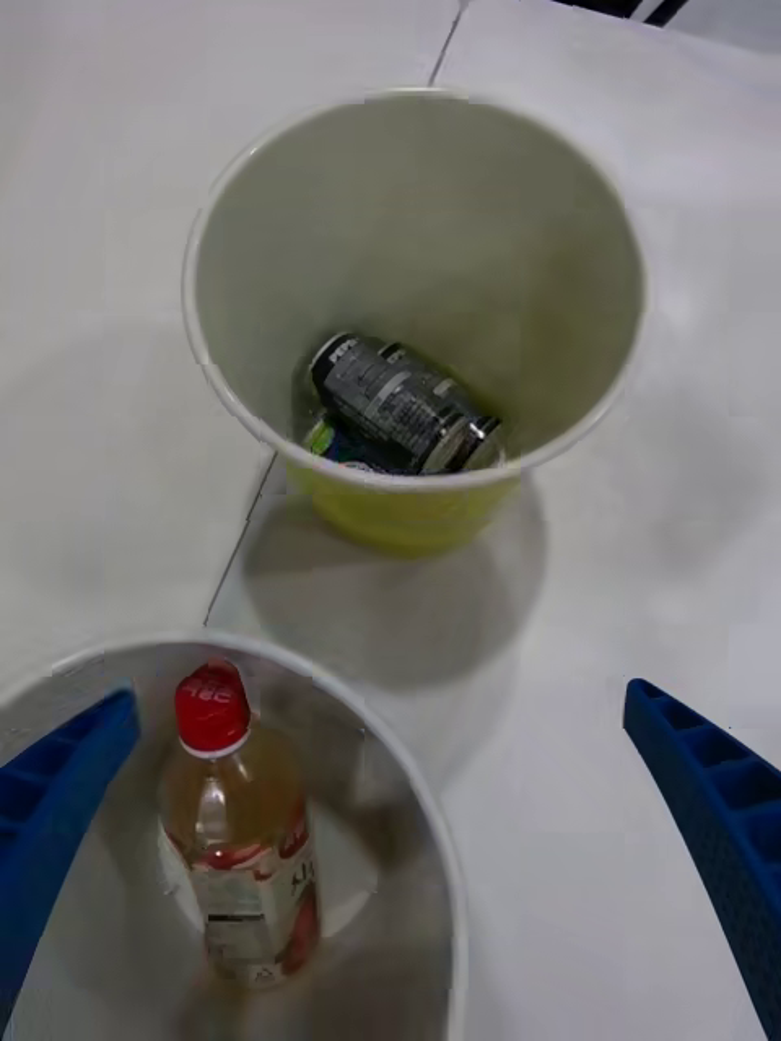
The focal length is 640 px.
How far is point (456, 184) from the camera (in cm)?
35.7
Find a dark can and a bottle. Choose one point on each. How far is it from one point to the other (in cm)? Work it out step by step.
Dark can: pixel (415, 413), depth ≈ 42.0 cm
Bottle: pixel (236, 804), depth ≈ 29.0 cm
Gap across the image ≈ 21.8 cm
Depth gap = 42.0 − 29.0 = 13.0 cm
Straight-line distance = √(gap across the image² + depth gap²) = √(21.8² + 13.0²) = 25.4 cm
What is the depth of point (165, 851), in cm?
40.4
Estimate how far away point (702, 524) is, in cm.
48.0
